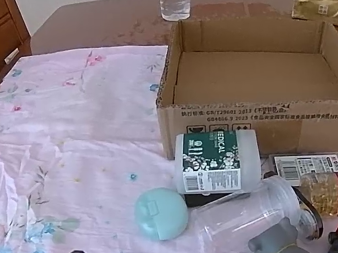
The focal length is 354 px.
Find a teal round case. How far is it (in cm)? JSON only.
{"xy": [160, 214], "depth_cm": 33.3}
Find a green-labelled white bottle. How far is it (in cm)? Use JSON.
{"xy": [218, 161], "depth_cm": 33.7}
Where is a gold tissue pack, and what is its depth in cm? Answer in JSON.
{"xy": [322, 2], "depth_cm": 64.9}
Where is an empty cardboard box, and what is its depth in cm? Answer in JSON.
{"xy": [268, 133], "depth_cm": 38.0}
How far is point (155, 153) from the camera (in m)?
0.418
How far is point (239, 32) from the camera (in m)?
0.539
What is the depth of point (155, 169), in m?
0.402
